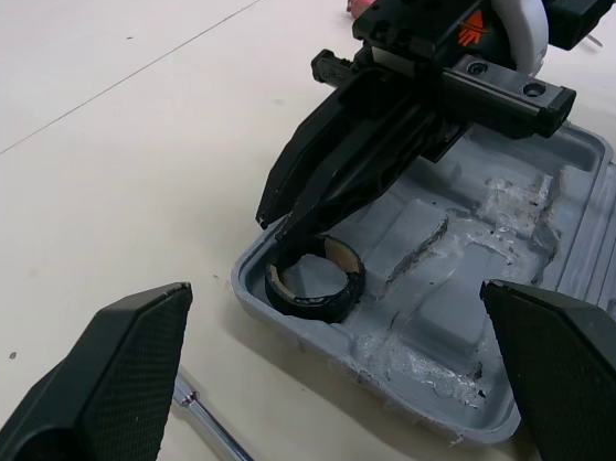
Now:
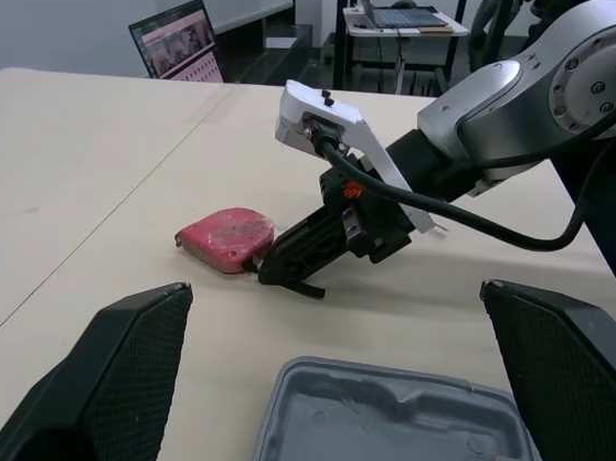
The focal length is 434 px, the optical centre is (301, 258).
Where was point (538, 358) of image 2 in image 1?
on the gripper
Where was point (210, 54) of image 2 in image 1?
out of view
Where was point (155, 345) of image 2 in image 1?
on the gripper
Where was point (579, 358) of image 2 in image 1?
on the gripper
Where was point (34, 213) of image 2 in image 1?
out of view
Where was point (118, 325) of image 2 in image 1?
on the gripper
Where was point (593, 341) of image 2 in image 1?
on the gripper
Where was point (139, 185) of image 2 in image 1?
out of view
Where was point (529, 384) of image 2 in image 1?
on the gripper
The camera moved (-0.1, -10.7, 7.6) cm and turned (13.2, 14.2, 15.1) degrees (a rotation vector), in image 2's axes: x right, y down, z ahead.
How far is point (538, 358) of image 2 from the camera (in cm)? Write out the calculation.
Match in image 1: it moves with the camera, so can't triangulate
Estimated depth ≈ 7.9 cm
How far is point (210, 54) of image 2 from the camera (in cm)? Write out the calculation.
Match in image 1: out of view, so can't triangulate
Estimated depth ≈ 120.1 cm
